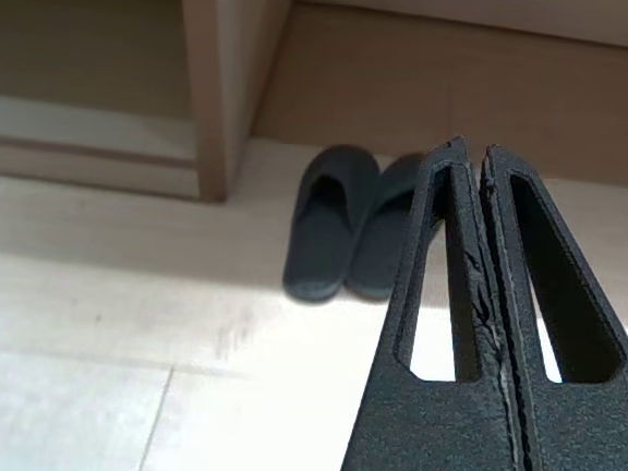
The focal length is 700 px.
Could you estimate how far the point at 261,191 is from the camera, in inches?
It's about 39.0 in away.

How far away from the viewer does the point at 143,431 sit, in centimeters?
Somewhere near 77.3 cm.

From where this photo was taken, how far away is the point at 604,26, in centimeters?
122.7 cm from the camera.

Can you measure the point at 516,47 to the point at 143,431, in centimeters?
About 89.4 cm apart.

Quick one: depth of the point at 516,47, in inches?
Estimated at 48.4 in.

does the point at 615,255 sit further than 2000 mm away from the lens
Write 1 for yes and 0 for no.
0

